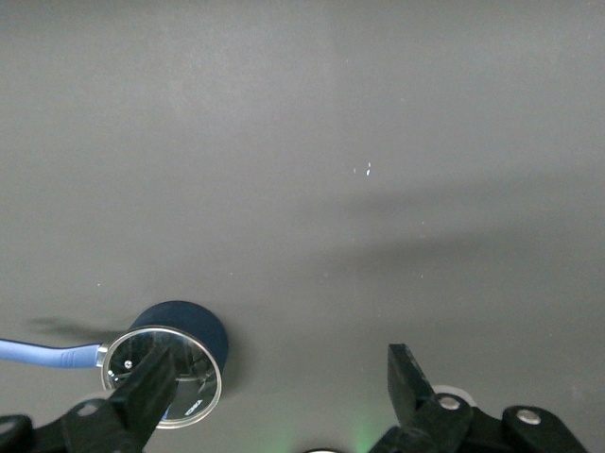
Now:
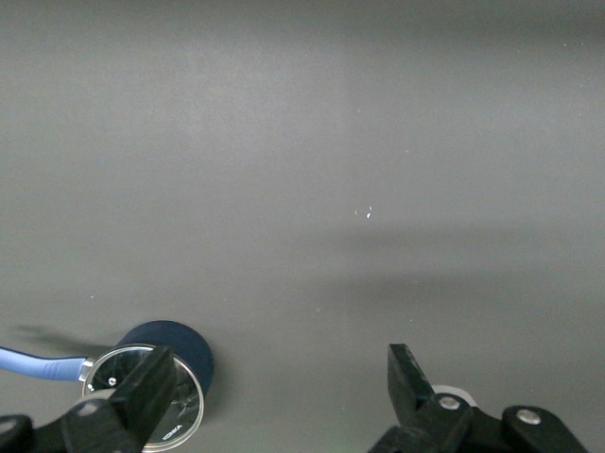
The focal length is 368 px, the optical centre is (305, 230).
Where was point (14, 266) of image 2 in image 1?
[17, 262]
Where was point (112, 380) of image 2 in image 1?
[127, 363]
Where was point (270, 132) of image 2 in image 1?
[256, 95]
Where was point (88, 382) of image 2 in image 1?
[105, 367]
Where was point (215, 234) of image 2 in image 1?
[212, 208]
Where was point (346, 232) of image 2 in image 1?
[346, 192]
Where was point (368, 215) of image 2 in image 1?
[367, 172]
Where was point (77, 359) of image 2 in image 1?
[92, 346]
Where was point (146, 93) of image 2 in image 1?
[122, 68]
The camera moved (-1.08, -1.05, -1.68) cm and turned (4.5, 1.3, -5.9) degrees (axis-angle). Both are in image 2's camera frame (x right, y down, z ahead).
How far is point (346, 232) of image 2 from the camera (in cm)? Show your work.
Match in image 1: (346, 192)
Lens distortion: small
Without the rotation = (346, 192) rotated by (-4.5, -1.3, 5.9) degrees = (340, 225)
Shift in y = 225 - 232 = -7 px, too small to triangulate
Estimated depth ≈ 54.1 cm
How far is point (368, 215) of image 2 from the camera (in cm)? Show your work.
Match in image 1: (367, 172)
Lens distortion: small
Without the rotation = (367, 172) rotated by (-4.5, -1.3, 5.9) degrees = (362, 208)
Shift in y = 208 - 215 = -7 px, too small to triangulate
Estimated depth ≈ 53.5 cm
